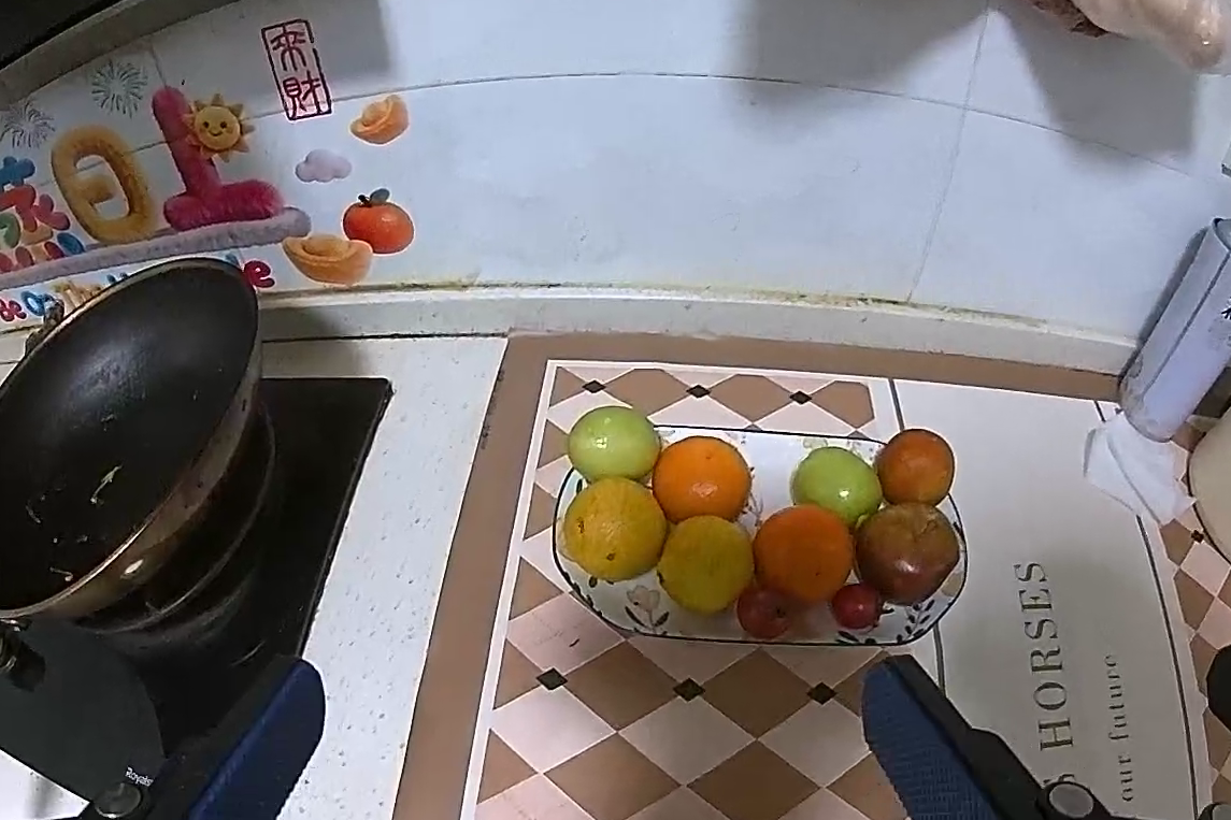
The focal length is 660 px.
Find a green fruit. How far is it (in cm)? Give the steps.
Position in the image: (612, 442)
Endpoints: (567, 444), (660, 441)
Size in the image = sqrt((660 - 567)^2 + (444 - 441)^2) = 93 px
True size ≈ 5.9 cm
Distance = focal length * true size / size in the image = 660 * 5.9 / 93 = 41.9 cm
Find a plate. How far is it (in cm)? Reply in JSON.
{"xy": [635, 607], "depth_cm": 40.0}
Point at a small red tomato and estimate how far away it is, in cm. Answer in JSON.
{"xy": [856, 607], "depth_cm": 36.5}
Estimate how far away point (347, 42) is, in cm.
36.0
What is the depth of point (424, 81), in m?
0.388
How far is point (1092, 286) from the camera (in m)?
0.442
